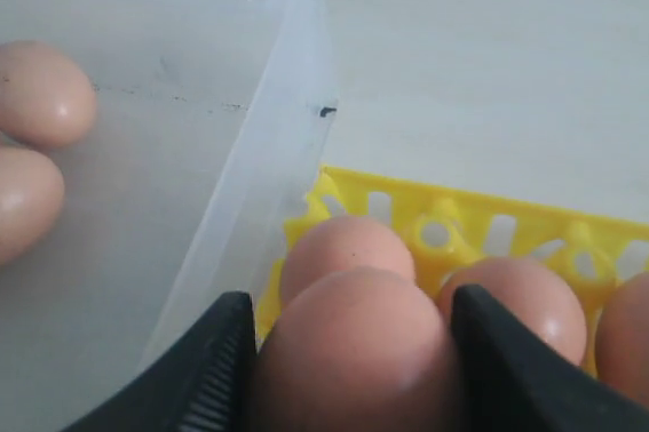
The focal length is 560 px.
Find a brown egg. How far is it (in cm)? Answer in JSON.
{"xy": [357, 384], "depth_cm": 9.0}
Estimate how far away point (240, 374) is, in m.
0.106
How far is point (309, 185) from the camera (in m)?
0.251
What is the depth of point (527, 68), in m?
0.284
